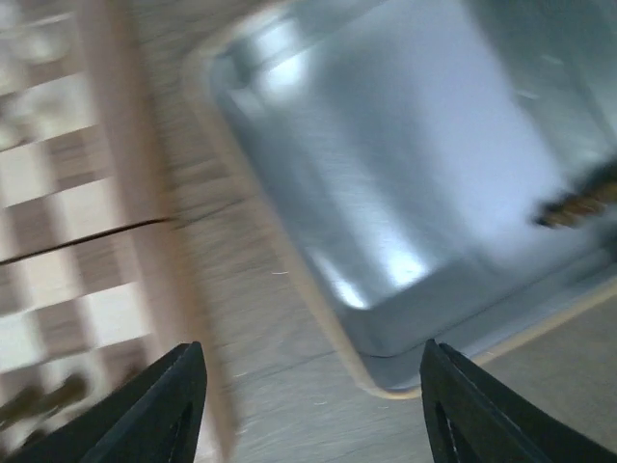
How far away from the viewer does the point at [383, 194] sit, in meters? Answer in a sentence. In this image, the depth of the point at [383, 194] is roughly 0.217 m.
If I'm looking through this camera, how far away is the point at [64, 172], in meters? Answer in a sentence. The depth of the point at [64, 172] is 0.202 m.
Please tell me whether the point at [335, 347] or the point at [456, 399] is farther from the camera. Answer in a sentence. Ranking the point at [335, 347] and the point at [456, 399] by depth, the farther comes out as the point at [335, 347].
Straight-line distance, the point at [64, 172] to the point at [234, 380], in meters? Answer in a sentence. A string stretched from the point at [64, 172] to the point at [234, 380] would measure 0.152 m.
